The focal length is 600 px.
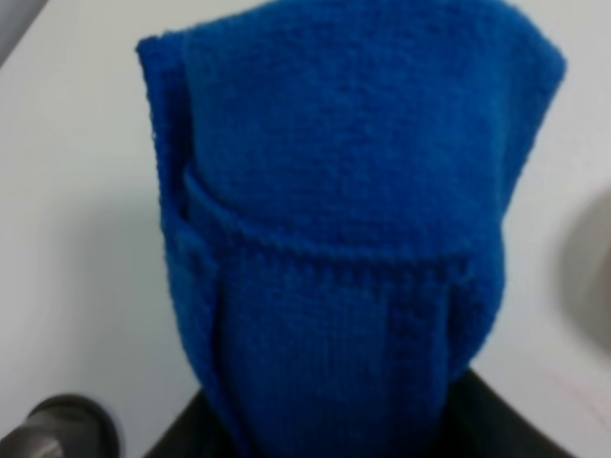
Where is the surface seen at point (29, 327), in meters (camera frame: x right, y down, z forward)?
(-0.097, 0.034, 0.215)

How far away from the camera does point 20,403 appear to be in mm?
208

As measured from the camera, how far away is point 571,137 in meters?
0.222

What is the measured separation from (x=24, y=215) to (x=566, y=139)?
20.2 cm

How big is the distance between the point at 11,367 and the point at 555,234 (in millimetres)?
196

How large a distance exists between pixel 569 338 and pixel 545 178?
0.057 m

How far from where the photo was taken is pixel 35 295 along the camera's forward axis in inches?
8.59

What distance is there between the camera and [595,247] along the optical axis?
0.213 metres

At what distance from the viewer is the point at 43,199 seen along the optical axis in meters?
0.230

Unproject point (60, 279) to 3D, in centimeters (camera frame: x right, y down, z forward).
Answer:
(-8.8, 1.8, 22.0)

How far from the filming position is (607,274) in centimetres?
21.0

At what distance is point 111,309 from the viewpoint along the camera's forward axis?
0.708 feet

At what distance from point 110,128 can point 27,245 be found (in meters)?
0.053

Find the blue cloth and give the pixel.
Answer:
(347, 218)

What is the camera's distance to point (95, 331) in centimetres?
21.3
